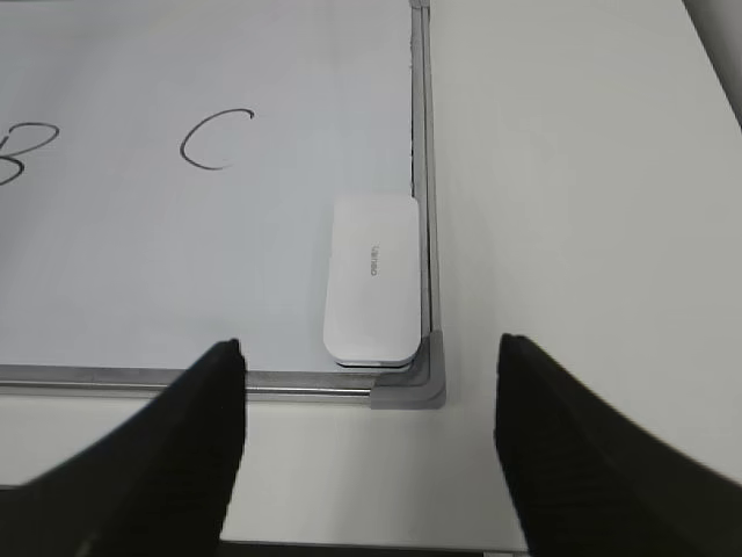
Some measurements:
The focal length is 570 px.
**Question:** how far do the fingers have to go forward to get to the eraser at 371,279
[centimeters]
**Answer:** Around 24.1 cm

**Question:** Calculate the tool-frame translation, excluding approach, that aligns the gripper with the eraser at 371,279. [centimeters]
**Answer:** 0.7 cm right / 9.8 cm down

